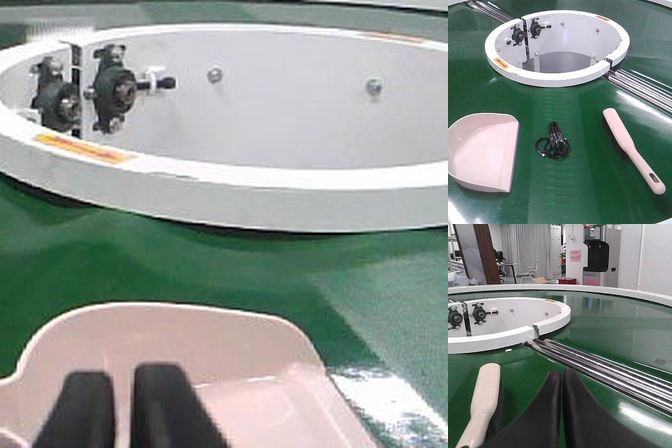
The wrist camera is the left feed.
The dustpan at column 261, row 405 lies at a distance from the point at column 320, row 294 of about 134 mm.
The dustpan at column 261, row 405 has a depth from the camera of 444 mm.
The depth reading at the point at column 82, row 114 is 1071 mm.
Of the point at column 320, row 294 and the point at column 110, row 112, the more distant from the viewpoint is the point at column 110, row 112.
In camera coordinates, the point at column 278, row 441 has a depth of 420 mm.
